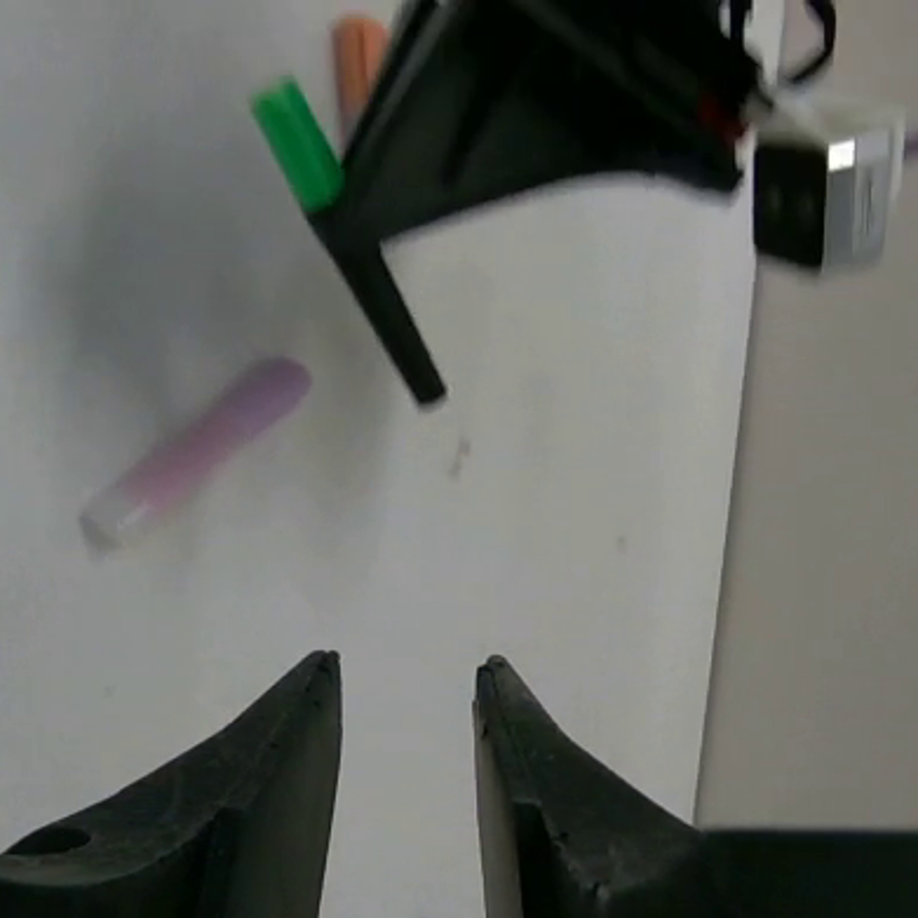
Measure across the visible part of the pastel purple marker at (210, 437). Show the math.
Real size ≈ 12.3 cm
Edges: (87, 538), (300, 364)
Apparent size = √((300 − 87)² + (538 − 364)²) = 275 px
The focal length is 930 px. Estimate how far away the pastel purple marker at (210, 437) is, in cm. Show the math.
Distance = focal length × real size / apparent size = 930 × 12.3 / 275 = 41.6 cm
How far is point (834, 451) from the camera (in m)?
0.687
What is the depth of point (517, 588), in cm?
55.9
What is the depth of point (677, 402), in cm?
67.1
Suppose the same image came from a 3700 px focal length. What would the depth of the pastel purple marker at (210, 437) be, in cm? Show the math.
Distance = focal length × real size / apparent size = 3700 × 12.3 / 275 = 165.5 cm
